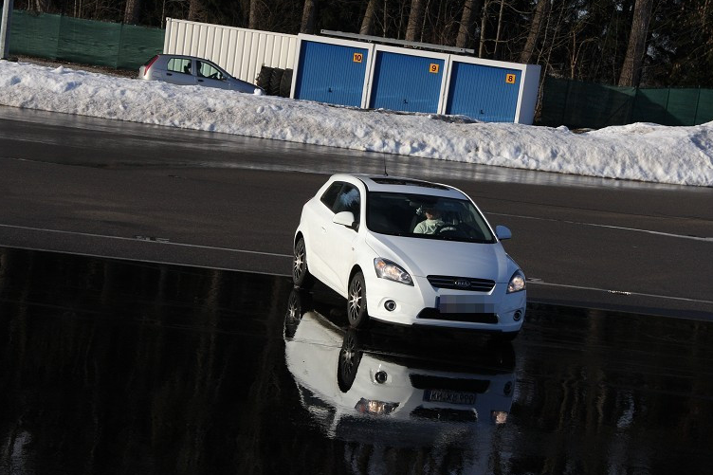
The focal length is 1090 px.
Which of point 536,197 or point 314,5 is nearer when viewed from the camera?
point 536,197

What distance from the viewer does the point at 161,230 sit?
15164mm

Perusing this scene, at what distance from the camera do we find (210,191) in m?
18.8

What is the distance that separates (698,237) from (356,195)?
32.2 ft

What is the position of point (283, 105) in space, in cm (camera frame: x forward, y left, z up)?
(3220, 216, 387)

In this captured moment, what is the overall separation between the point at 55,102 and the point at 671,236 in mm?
18492

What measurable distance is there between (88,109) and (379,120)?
830 centimetres

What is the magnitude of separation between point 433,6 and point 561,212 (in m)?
47.6

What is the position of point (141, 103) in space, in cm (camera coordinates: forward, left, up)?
(3130, 613, 382)

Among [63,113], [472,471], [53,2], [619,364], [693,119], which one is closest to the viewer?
[472,471]

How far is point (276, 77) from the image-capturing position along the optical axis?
1645 inches

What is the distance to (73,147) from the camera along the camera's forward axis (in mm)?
22560

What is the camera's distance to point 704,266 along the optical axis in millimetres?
16566

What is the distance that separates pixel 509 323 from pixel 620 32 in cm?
5699

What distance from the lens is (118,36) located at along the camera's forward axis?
48.7 metres

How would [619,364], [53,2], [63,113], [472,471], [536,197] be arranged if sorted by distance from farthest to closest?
1. [53,2]
2. [63,113]
3. [536,197]
4. [619,364]
5. [472,471]

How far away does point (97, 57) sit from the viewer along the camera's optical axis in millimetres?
49038

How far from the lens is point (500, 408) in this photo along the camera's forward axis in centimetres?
840

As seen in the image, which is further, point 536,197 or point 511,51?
point 511,51

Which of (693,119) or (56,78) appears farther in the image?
(693,119)

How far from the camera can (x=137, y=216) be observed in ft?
52.6

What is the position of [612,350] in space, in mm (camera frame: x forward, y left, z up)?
(10753, -2521, -1113)

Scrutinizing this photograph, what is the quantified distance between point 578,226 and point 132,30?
3339 cm
